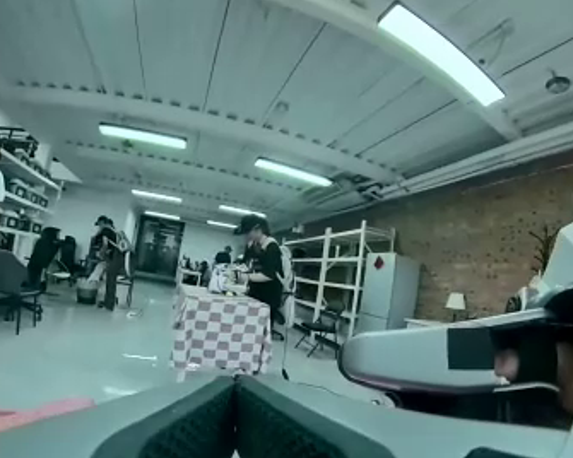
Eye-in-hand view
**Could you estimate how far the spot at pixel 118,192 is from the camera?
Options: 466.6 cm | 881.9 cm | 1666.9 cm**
466.6 cm

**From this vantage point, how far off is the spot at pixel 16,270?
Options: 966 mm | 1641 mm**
1641 mm

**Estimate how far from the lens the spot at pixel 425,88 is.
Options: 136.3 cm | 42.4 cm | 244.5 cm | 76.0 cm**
244.5 cm

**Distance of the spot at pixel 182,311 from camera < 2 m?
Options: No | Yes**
Yes

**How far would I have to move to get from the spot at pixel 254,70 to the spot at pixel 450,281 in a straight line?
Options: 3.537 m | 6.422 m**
3.537 m

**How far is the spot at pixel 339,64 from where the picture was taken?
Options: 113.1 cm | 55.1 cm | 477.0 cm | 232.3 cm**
232.3 cm

